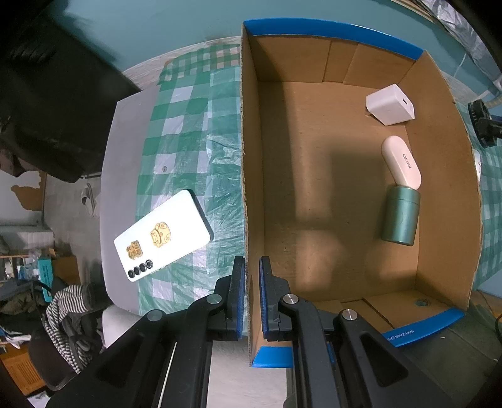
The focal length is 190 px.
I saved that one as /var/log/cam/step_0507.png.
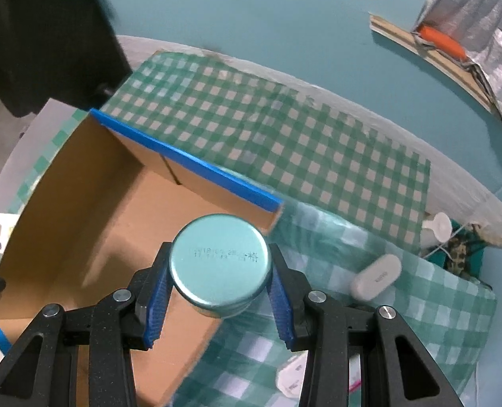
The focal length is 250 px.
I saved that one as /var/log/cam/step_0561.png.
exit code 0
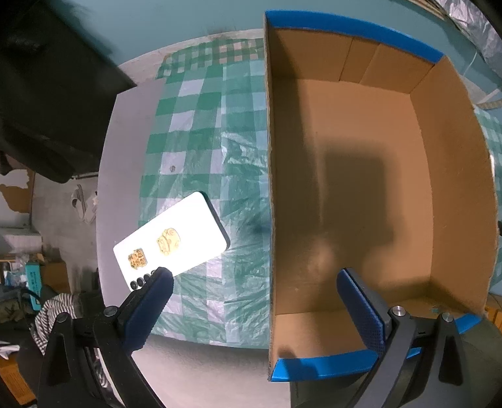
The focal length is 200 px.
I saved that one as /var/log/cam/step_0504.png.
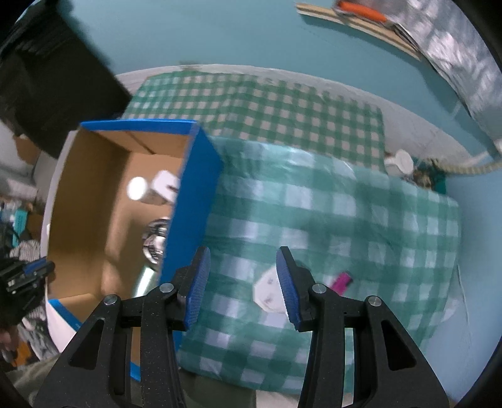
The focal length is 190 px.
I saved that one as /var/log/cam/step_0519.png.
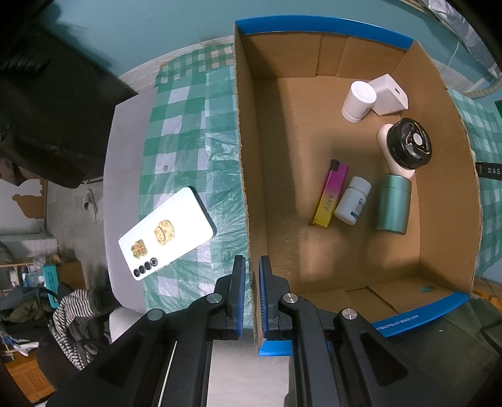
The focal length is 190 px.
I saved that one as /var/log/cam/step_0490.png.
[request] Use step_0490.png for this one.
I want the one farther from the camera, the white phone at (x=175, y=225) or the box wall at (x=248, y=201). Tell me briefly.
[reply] The white phone is the farther one.
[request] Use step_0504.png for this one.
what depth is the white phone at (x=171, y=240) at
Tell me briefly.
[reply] 22.0 cm or so.
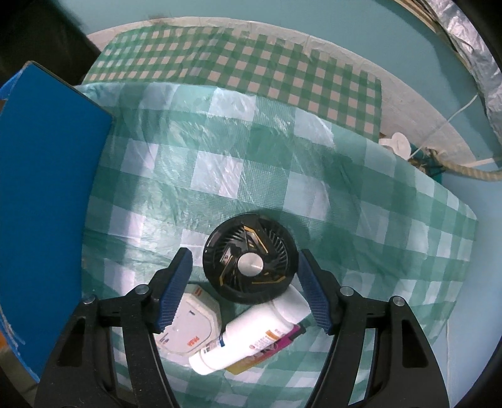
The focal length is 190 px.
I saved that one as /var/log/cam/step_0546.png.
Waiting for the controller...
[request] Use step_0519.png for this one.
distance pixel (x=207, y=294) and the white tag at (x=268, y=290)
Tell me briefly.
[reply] Best guess: 8.7 cm.
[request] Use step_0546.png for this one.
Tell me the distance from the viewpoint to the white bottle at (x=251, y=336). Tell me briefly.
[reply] It's roughly 10.5 cm from the lens.
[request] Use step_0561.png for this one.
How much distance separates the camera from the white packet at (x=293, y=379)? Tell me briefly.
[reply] 21.9 cm from the camera.
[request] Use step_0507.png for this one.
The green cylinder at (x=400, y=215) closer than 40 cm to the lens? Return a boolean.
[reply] True
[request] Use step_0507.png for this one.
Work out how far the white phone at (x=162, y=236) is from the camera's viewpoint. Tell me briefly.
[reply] It's about 23.3 cm away.
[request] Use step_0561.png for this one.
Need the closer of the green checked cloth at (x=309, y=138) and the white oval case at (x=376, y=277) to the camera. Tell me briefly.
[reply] The white oval case, by the look of it.
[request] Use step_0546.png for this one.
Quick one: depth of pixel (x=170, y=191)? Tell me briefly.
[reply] 13.8 cm from the camera.
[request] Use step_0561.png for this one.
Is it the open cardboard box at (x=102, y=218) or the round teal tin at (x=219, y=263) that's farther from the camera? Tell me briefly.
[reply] It's the open cardboard box.
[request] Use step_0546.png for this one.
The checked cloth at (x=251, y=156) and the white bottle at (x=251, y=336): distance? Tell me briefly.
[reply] My estimate is 12.4 cm.
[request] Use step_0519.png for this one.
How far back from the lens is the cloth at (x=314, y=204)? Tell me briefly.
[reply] Somewhere near 25.2 cm.
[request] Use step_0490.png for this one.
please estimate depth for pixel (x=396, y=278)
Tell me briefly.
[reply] Looks like 18.9 cm.
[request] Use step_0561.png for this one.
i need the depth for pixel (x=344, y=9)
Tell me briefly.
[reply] I'd estimate 41.9 cm.
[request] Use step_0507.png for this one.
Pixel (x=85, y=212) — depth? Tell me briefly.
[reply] About 111.2 cm.
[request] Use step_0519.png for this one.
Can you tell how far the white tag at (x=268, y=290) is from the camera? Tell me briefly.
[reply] It's about 21.9 cm away.
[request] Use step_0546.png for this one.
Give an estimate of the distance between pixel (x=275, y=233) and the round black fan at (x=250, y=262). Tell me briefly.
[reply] Roughly 2.2 cm.
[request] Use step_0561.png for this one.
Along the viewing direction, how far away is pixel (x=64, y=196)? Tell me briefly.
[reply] Close to 22.5 cm.
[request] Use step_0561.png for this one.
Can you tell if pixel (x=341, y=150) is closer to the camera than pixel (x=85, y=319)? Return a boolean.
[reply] False
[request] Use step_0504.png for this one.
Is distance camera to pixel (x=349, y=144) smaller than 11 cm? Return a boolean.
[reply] False
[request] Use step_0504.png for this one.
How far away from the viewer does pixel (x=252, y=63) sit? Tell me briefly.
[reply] It's 23.8 cm away.
